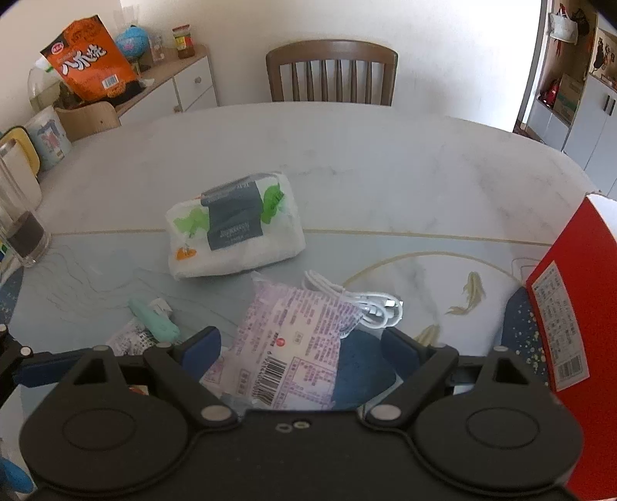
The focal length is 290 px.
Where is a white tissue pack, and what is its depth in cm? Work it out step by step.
Location: (243, 223)
Opposite edges: (218, 186), (242, 270)
Size in the image = √((242 - 218)² + (270 - 186)²) = 87 px
Real size ≈ 7.1 cm
Distance = focal length × real size / size in the image = 290 × 7.1 / 87 = 23.7 cm
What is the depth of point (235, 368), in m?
0.15
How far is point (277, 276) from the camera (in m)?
0.22
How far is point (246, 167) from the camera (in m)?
0.32
